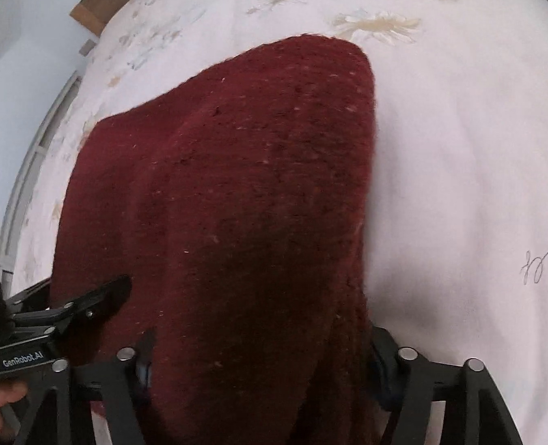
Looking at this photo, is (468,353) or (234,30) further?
(234,30)

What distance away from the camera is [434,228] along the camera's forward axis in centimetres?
10.0

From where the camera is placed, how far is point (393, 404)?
0.185ft

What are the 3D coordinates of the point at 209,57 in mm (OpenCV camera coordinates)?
(-76, -198, 245)

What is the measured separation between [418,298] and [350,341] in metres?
0.040

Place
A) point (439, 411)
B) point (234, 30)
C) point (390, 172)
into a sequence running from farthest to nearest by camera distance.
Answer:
point (234, 30), point (390, 172), point (439, 411)

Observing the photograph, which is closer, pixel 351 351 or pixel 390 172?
pixel 351 351

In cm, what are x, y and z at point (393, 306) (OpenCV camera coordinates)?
(5.4, 3.7, 9.9)

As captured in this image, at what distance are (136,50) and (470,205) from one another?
30.88 inches

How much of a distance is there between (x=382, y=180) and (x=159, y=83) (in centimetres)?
32.0

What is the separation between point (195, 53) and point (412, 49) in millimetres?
271

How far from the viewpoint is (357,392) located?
7.7 centimetres

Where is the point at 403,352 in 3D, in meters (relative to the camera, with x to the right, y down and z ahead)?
(0.046, 0.045, 0.072)

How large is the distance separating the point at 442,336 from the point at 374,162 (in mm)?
93

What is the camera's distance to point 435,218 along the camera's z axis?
10.1 cm

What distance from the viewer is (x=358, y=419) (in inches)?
2.93

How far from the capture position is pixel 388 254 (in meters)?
0.107

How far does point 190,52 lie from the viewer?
28.0 centimetres

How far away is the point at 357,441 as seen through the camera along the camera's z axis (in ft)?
0.232

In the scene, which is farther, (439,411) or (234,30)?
(234,30)

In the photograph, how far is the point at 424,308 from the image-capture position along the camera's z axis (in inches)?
3.61

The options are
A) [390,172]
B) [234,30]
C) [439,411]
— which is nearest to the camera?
[439,411]

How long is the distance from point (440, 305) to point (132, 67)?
2.132ft
